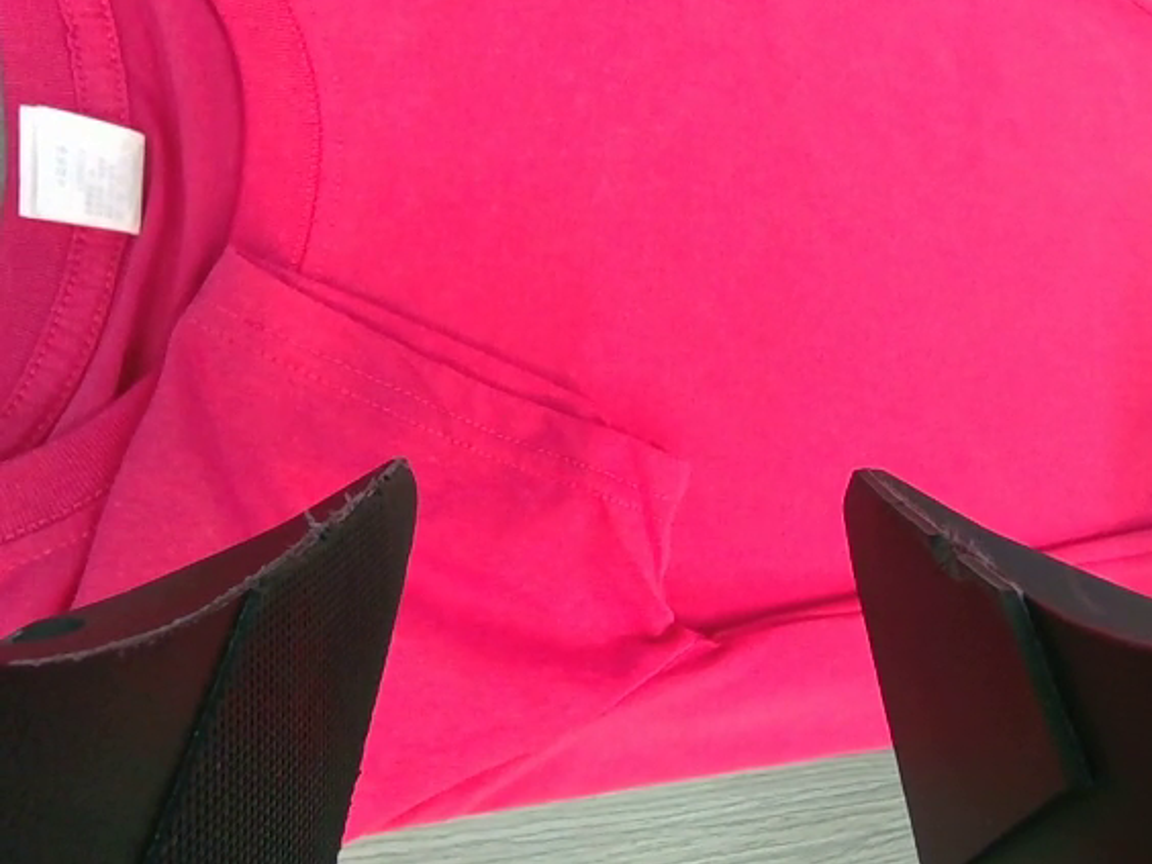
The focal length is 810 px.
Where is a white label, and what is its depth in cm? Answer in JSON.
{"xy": [78, 162], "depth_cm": 18.3}
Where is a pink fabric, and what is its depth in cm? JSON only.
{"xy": [642, 213], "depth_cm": 27.1}
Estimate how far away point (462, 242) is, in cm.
24.3
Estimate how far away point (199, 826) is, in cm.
7.5
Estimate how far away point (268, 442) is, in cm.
21.2
